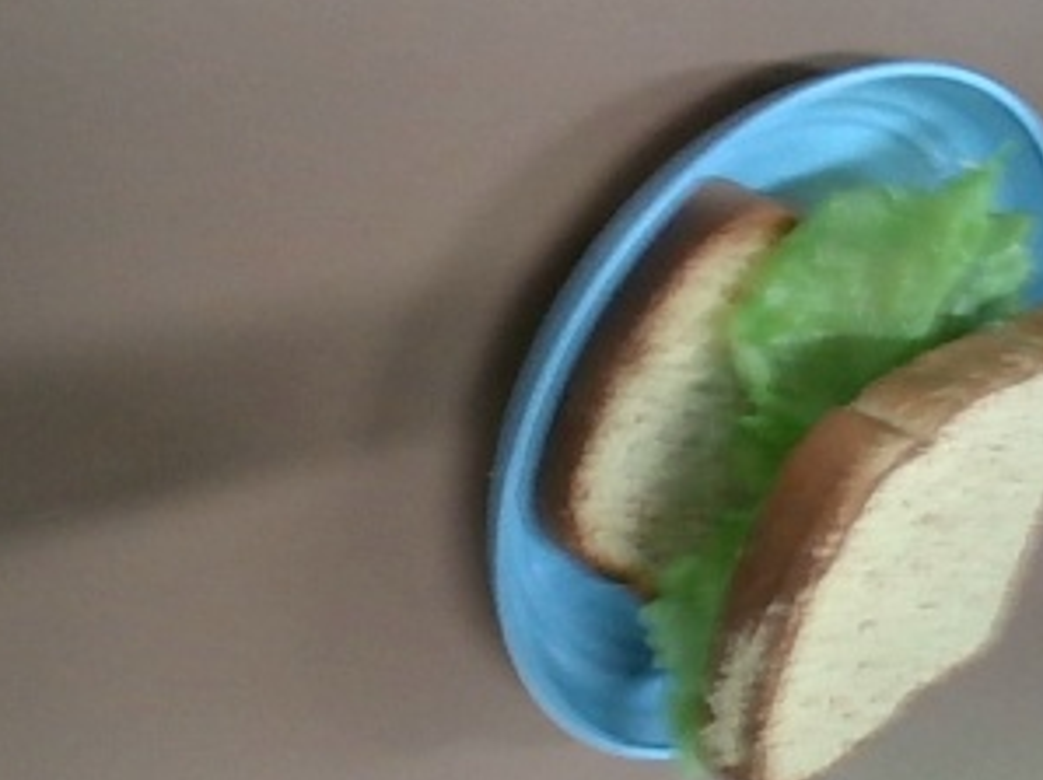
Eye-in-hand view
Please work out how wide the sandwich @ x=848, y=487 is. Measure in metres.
0.132 metres

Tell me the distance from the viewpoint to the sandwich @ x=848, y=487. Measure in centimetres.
28.0 centimetres

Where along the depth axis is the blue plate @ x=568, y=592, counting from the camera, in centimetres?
34.9 centimetres

